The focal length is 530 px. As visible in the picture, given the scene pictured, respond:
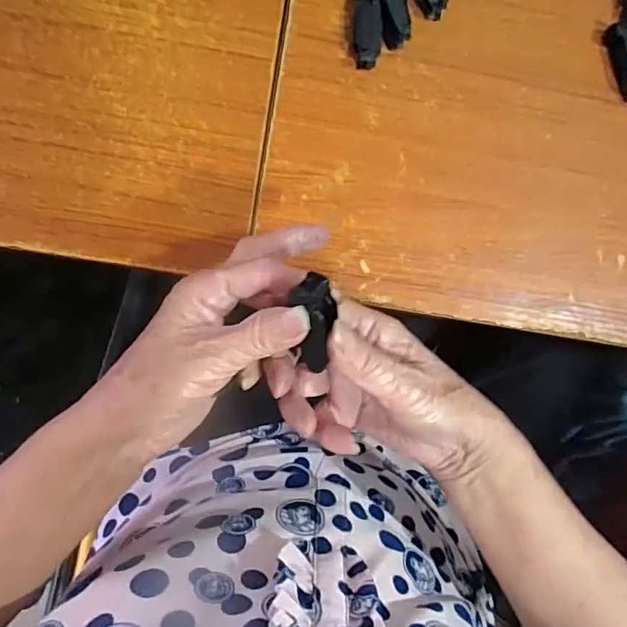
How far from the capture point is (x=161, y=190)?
14.51 inches

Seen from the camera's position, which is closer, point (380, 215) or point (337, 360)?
point (337, 360)

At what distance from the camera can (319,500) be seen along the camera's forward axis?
0.347 meters

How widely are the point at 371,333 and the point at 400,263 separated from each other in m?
0.113

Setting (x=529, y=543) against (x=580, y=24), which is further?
(x=580, y=24)

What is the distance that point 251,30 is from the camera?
1.227 feet

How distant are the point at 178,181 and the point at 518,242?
9.88 inches

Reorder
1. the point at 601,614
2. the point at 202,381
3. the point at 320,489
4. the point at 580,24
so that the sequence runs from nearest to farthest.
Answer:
the point at 202,381
the point at 601,614
the point at 320,489
the point at 580,24

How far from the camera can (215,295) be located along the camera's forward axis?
269 millimetres

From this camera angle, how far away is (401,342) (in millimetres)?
289

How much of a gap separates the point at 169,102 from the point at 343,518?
30.4 centimetres

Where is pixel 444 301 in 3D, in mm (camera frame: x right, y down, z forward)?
(96, -9, 386)

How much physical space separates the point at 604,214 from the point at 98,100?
1.238ft

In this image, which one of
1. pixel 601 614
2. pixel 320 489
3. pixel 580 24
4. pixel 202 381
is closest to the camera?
pixel 202 381

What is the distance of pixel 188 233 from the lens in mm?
371

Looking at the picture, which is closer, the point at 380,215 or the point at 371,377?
the point at 371,377

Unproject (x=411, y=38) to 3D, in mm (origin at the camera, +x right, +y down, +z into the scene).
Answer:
(71, -198, 384)

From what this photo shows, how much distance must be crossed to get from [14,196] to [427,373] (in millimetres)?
296

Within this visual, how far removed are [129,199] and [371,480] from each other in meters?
0.275

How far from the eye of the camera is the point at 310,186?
1.228 ft

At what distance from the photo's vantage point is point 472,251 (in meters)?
0.390

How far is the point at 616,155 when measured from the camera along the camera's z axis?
1.337ft

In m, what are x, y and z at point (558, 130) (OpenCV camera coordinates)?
(0.183, -0.136, 0.397)
